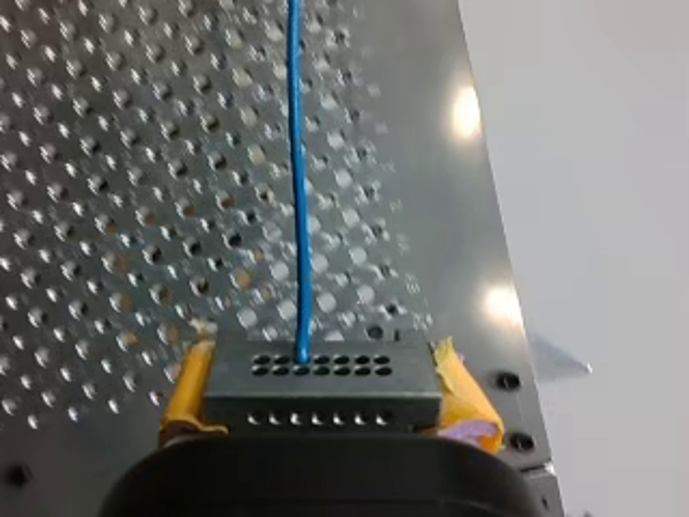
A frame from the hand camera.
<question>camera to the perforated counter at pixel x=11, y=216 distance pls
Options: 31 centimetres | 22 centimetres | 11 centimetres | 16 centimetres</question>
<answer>31 centimetres</answer>
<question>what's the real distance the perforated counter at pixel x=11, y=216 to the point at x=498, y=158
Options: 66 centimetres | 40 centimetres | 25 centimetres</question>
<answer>25 centimetres</answer>
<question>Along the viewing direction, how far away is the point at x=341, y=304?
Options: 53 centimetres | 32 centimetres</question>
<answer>32 centimetres</answer>
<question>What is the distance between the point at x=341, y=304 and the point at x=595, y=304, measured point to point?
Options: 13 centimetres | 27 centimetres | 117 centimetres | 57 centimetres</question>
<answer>13 centimetres</answer>
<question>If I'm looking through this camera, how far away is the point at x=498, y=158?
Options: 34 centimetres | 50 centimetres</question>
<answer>34 centimetres</answer>
